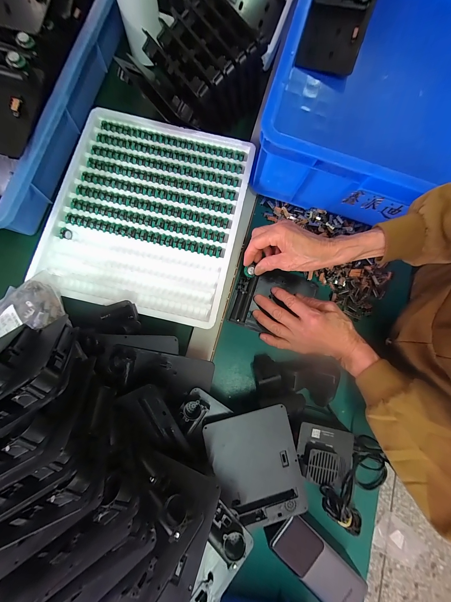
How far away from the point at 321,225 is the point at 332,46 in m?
0.367

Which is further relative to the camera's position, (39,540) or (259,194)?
(259,194)

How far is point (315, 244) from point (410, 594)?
171.8 centimetres

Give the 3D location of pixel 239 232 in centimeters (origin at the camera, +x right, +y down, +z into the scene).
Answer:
(2.3, -11.6, 38.4)

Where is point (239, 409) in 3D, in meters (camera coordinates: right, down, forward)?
(0.019, 0.145, 0.302)

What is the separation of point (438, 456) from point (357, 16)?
72.2 cm

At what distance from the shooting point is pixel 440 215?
0.828ft

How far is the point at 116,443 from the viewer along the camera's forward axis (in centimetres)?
21.9

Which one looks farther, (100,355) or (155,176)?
(155,176)

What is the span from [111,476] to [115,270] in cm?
26.0

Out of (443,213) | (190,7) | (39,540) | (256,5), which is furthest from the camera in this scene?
(256,5)

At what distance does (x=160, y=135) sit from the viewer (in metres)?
0.389

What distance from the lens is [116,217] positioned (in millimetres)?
360

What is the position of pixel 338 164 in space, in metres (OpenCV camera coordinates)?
(0.142, -0.173, 0.286)

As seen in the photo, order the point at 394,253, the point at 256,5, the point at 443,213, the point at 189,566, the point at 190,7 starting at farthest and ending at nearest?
the point at 256,5
the point at 190,7
the point at 394,253
the point at 443,213
the point at 189,566

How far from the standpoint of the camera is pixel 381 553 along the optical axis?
101.9 cm

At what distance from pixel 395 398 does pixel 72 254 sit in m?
0.494

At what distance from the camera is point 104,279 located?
0.351 m

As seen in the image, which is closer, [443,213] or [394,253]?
[443,213]

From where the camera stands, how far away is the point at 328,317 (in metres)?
0.322

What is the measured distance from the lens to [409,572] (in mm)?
1026

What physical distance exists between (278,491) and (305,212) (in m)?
0.417

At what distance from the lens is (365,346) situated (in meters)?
0.321
